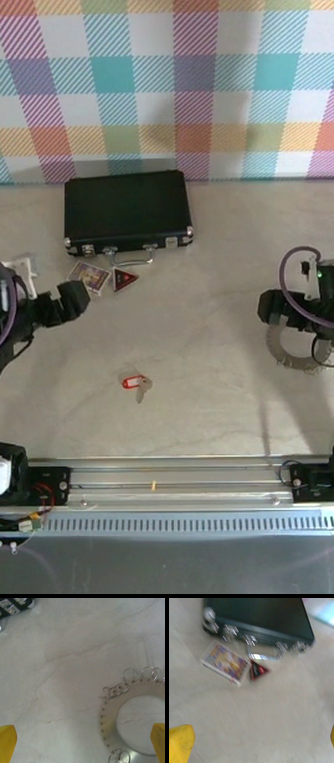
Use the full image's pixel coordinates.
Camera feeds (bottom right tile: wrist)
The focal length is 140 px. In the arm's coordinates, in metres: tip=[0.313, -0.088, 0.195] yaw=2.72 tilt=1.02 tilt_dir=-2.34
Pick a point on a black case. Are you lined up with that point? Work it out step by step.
Black case: at (256, 614)
Spot straight below the gripper: (212, 742)
Gap right in the image ~ 0.043 m
Gap up in the image ~ 0.261 m
Image right, in the arm's axes = (cos(yaw), sin(yaw)) = (cos(2.72), sin(2.72)) = (-0.912, 0.409)
Image up, in the arm's axes = (-sin(yaw), cos(yaw)) = (-0.409, -0.912)
Move = gap right * image right + gap up * image up = 0.043 * (-0.912, 0.409) + 0.261 * (-0.409, -0.912) = (-0.146, -0.220) m
Target = tip + move = (0.313, -0.088) + (-0.146, -0.220) = (0.167, -0.308) m
Distance to move = sqrt((-0.146)**2 + (-0.220)**2) = 0.264 m
Lined up (within 0.02 m)? 0.264 >= 0.02, so no
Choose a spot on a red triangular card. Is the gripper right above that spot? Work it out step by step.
Red triangular card: at (257, 670)
Spot straight below the gripper: (212, 742)
Gap right in the image ~ 0.078 m
Gap up in the image ~ 0.157 m
Image right, in the arm's axes = (cos(yaw), sin(yaw)) = (cos(2.72), sin(2.72)) = (-0.912, 0.409)
Image up, in the arm's axes = (-sin(yaw), cos(yaw)) = (-0.409, -0.912)
Move = gap right * image right + gap up * image up = 0.078 * (-0.912, 0.409) + 0.157 * (-0.409, -0.912) = (-0.135, -0.111) m
Target = tip + move = (0.313, -0.088) + (-0.135, -0.111) = (0.178, -0.199) m
Distance to move = sqrt((-0.135)**2 + (-0.111)**2) = 0.175 m
Lined up (within 0.02 m)? 0.175 >= 0.02, so no
